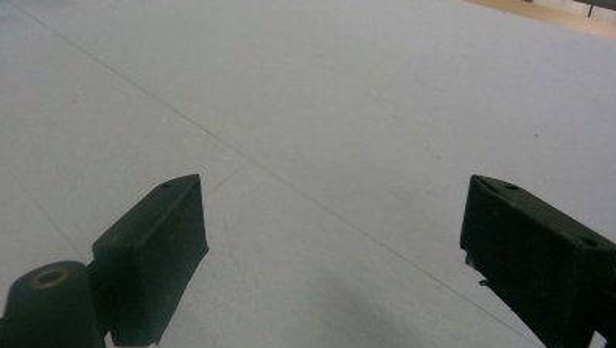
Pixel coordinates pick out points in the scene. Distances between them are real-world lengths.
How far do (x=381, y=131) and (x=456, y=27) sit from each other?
16.9 centimetres

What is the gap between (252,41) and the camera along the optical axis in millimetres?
285

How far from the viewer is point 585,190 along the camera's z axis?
187 millimetres

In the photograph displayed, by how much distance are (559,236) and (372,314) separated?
0.089 metres

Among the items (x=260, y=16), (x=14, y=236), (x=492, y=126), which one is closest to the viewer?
(x=14, y=236)

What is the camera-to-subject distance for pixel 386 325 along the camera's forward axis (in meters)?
0.137

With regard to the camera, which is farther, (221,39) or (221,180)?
(221,39)

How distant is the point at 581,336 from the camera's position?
2.63 inches

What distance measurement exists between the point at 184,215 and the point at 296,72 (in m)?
0.195

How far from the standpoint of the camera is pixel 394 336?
0.134 metres

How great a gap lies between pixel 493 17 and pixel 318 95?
0.213 metres

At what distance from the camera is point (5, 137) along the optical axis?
202mm

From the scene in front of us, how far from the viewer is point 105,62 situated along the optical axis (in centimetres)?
25.9

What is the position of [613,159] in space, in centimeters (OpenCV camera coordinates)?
(18.2, -0.9, 20.3)

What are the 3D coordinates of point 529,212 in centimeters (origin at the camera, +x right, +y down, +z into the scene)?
(4.9, 0.8, 7.5)

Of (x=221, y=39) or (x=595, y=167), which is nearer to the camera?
(x=595, y=167)

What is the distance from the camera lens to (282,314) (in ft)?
0.453

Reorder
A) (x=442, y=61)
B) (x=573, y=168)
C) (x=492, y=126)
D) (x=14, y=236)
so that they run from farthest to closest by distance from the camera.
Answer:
(x=442, y=61), (x=492, y=126), (x=573, y=168), (x=14, y=236)

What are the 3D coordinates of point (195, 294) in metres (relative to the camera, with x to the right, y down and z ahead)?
(-0.048, 0.051, 0.142)

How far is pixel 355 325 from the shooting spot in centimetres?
13.6

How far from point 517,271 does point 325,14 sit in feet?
0.989

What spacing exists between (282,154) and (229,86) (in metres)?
0.080
